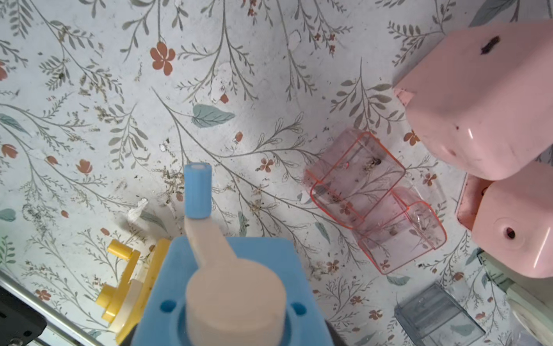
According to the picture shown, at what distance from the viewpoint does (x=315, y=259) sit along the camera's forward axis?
0.270 meters

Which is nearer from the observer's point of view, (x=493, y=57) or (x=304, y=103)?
(x=493, y=57)

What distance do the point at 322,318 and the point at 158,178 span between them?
17.7 centimetres

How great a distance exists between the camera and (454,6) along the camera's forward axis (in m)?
0.206

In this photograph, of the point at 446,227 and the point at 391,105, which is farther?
the point at 446,227

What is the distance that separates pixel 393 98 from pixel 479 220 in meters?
0.115

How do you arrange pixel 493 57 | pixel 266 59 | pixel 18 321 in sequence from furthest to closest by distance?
pixel 18 321
pixel 266 59
pixel 493 57

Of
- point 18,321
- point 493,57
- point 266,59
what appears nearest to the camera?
point 493,57

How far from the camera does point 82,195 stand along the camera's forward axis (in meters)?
0.202

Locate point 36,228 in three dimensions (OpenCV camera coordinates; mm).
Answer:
(-216, 46, 204)

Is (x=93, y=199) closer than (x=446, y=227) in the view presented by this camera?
Yes

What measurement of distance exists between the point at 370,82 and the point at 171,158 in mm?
165

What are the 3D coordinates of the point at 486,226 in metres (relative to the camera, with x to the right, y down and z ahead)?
(0.160, 0.040, 0.228)

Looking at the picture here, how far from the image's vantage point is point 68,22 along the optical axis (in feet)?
0.526

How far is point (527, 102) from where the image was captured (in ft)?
0.494

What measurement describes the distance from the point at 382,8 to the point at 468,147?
0.104 m

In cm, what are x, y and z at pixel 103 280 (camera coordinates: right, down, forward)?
(-17.4, 10.1, 23.6)

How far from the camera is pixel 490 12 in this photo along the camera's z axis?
0.697 ft

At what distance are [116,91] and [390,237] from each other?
0.892 feet

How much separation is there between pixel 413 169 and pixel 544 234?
86 millimetres

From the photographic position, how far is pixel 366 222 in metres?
0.262

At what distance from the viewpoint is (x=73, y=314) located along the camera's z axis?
0.244 meters

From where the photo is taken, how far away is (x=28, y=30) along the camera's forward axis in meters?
0.157
